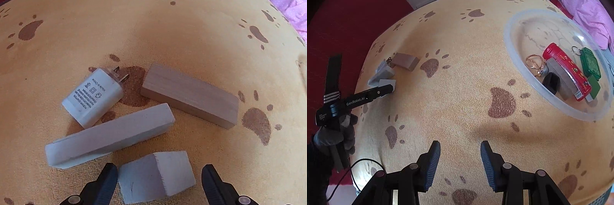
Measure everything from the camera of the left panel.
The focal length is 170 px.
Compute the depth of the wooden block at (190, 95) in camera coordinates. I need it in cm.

14.0 cm.

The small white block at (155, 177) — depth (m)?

0.101 m.

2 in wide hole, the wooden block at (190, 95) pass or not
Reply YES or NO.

YES.

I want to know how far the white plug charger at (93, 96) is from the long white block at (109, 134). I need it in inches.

1.4 in.

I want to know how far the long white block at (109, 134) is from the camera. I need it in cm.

10.3 cm.

